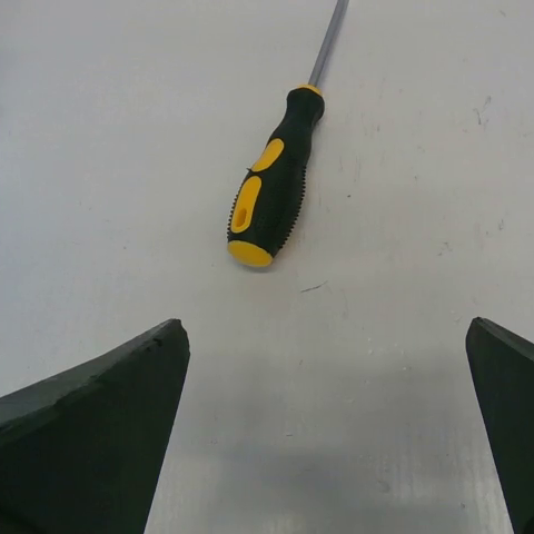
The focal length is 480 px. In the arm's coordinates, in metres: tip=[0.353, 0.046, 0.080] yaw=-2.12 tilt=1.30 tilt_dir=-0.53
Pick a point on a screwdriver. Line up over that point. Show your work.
Screwdriver: pixel (265, 211)
Going straight down, the gripper lands at: (340, 374)
Offset right in the picture: about -0.031 m
Offset up in the picture: about 0.066 m
Picture right, in the arm's axes = (cos(yaw), sin(yaw)) = (cos(-2.12), sin(-2.12)) = (-0.522, -0.853)
Picture up, in the arm's axes = (-sin(yaw), cos(yaw)) = (0.853, -0.522)
Move = offset right * picture right + offset up * picture up = -0.031 * (-0.522, -0.853) + 0.066 * (0.853, -0.522) = (0.072, -0.008) m
New position = tip + move = (0.353, 0.046) + (0.072, -0.008) = (0.425, 0.038) m
Distance to move = sqrt(0.072^2 + (-0.008)^2) = 0.072 m
Lined up to begin with (within 0.02 m)? 0.072 >= 0.02, so no
